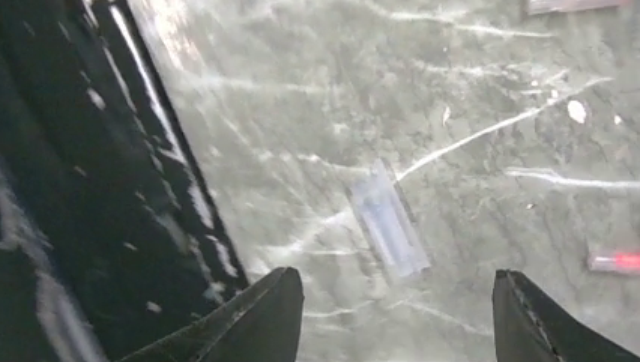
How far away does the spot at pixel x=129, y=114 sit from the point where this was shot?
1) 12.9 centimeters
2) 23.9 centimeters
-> 2
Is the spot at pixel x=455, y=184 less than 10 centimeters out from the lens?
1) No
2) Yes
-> 1
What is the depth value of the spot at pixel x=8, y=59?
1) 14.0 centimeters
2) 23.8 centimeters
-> 2
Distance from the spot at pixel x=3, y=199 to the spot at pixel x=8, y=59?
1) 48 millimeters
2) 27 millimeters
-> 1
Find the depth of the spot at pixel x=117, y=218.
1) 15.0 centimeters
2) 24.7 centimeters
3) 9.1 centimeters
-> 2
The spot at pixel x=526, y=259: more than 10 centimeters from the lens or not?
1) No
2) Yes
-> 2
